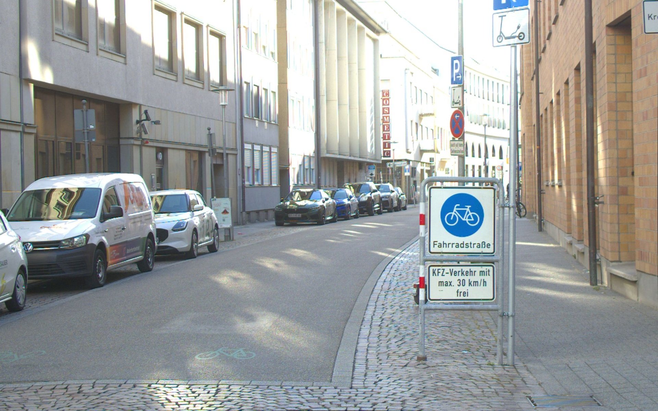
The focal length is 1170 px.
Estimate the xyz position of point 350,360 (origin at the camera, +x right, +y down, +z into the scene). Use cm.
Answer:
(21, 141, 1051)

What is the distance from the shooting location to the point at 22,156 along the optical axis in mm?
24600

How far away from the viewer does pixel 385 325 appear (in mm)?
13038

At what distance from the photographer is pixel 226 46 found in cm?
4244

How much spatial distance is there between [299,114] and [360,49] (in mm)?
18805

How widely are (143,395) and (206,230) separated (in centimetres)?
1646

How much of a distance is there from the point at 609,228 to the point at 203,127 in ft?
73.3

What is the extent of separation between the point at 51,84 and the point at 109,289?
10.2m

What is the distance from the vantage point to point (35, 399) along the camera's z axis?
881 cm

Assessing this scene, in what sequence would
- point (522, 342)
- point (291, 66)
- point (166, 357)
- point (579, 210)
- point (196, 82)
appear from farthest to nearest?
point (291, 66) > point (196, 82) > point (579, 210) > point (522, 342) > point (166, 357)

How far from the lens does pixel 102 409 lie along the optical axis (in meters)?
8.23

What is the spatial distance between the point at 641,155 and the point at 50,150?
1590 cm

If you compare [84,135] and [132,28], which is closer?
[84,135]

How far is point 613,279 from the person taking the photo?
54.0 feet

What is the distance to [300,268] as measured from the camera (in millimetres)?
20950

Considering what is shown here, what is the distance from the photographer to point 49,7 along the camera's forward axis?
26047 millimetres

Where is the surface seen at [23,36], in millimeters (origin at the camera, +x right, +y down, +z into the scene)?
(-6401, -3453, 24778)

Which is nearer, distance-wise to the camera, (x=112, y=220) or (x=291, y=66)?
(x=112, y=220)

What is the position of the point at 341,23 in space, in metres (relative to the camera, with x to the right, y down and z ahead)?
(0.83, -9.80, 65.11)

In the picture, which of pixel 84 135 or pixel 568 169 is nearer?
pixel 568 169

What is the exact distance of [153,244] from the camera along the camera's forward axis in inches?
820

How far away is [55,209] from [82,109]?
9483 millimetres

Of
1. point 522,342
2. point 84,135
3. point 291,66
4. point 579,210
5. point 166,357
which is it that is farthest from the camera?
point 291,66
